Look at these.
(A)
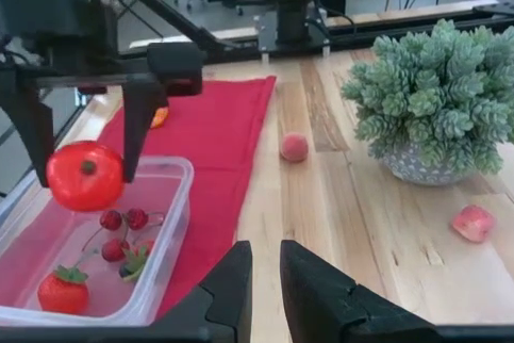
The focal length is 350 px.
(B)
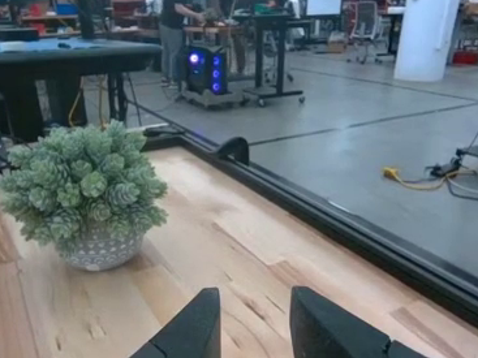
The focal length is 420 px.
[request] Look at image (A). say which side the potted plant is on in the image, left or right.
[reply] Right.
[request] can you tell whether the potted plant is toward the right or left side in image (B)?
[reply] Left.
